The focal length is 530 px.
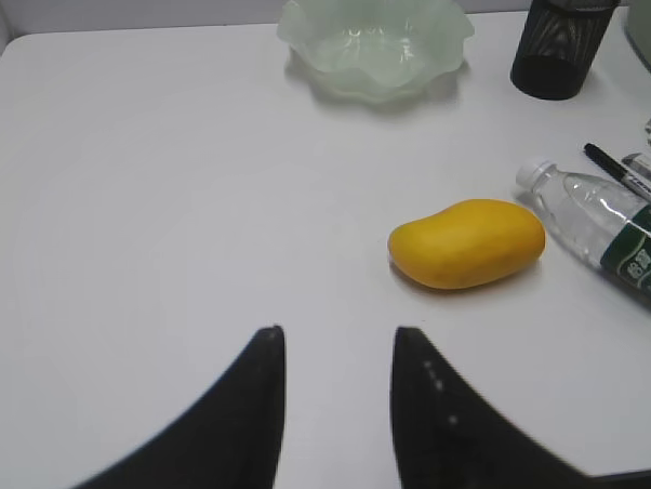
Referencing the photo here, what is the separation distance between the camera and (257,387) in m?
0.091

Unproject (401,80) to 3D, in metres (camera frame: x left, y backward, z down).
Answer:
(-0.079, -0.543, -0.169)

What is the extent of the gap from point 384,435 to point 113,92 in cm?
45.5

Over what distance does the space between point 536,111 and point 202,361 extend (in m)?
0.425

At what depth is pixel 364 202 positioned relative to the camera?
1.573ft

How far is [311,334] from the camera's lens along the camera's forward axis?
1.300 feet

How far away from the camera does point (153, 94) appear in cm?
57.5

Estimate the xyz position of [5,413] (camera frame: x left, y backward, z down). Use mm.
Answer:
(210, -358, 111)

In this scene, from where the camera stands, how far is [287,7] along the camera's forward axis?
23.38 inches

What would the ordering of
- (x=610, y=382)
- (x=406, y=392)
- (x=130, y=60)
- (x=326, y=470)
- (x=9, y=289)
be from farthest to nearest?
(x=130, y=60), (x=9, y=289), (x=610, y=382), (x=326, y=470), (x=406, y=392)

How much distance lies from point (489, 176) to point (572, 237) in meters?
0.095

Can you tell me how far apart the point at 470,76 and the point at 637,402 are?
38.3cm

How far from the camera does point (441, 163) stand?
513 mm

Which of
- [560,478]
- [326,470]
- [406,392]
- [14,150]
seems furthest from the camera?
[14,150]

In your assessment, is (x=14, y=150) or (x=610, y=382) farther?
(x=14, y=150)

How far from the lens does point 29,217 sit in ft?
1.522

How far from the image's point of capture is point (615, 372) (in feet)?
1.254

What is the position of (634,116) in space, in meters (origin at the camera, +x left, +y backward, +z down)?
(-0.325, -0.561, -0.135)

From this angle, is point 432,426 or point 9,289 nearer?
point 432,426

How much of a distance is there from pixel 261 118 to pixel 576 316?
349 millimetres

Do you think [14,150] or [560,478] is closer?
[560,478]

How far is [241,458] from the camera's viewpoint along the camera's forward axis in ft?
0.249

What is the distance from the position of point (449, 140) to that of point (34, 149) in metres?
0.409
